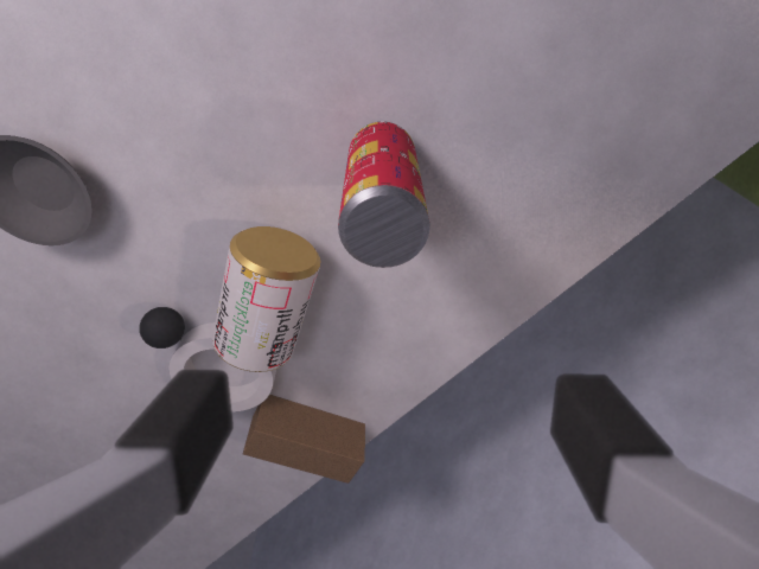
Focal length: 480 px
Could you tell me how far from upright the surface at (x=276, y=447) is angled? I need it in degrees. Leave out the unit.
90
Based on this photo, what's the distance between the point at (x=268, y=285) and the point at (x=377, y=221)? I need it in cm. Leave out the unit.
13.3
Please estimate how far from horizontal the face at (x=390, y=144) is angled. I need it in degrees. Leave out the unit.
90
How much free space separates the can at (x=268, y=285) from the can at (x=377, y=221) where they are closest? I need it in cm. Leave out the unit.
6.7
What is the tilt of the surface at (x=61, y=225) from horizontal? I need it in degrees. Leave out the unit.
43
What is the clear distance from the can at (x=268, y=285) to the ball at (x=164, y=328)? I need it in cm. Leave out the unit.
3.7
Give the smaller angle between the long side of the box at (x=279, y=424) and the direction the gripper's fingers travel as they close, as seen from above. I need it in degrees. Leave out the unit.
26
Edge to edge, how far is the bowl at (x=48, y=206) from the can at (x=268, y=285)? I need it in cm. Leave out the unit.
11.2
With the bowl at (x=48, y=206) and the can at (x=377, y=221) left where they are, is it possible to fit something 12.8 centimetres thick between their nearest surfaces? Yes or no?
Yes
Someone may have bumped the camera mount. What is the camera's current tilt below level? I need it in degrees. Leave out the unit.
56
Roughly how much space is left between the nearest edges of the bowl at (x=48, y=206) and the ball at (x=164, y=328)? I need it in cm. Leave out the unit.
8.8
